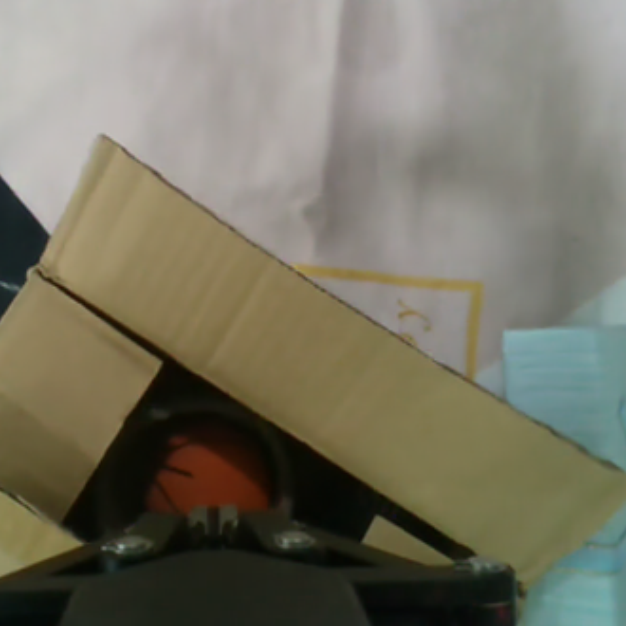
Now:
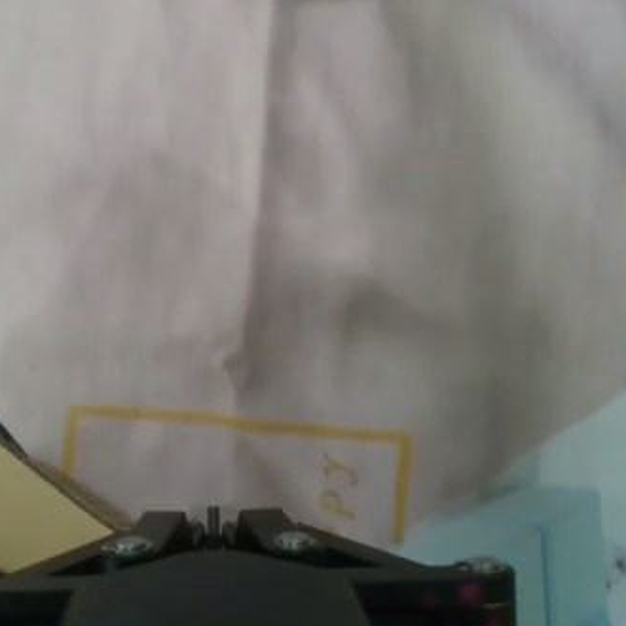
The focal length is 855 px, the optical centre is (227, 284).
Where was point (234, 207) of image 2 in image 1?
[312, 62]
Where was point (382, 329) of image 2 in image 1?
[454, 180]
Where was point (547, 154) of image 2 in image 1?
[611, 17]
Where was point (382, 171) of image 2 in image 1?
[456, 30]
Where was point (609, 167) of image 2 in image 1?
out of view
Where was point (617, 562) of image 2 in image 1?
out of view
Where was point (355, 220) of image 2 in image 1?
[430, 77]
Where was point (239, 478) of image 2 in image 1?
hidden
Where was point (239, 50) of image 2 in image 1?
out of view
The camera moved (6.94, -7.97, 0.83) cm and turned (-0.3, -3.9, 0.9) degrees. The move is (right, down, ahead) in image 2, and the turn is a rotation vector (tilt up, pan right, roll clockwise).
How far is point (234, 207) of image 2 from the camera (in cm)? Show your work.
In image 1: (312, 62)
Lens distortion: small
With the camera's turn undone = (312, 62) rotated by (0.3, 3.9, -0.9) degrees = (368, 53)
Shift in y = 53 - 207 = -154 px
Pixels from centre = 53 - 284 = -231 px
Depth = (focal length · move down - pixels from centre · move ahead) / shift = (855 · (-7.97) - (-231) · 0.83) / (-154) = (-6814.35 - (-191.73)) / (-154) = -6622.62 / (-154) = 43.0 cm
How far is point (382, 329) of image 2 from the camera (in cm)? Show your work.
In image 1: (454, 180)
Lens distortion: small
With the camera's turn undone = (454, 180) rotated by (0.3, 3.9, -0.9) degrees = (516, 169)
Shift in y = 169 - 329 = -160 px
Pixels from centre = 169 - 284 = -115 px
Depth = (focal length · move down - pixels from centre · move ahead) / shift = (855 · (-7.97) - (-115) · 0.83) / (-160) = (-6814.35 - (-95.45)) / (-160) = -6718.9 / (-160) = 42.0 cm
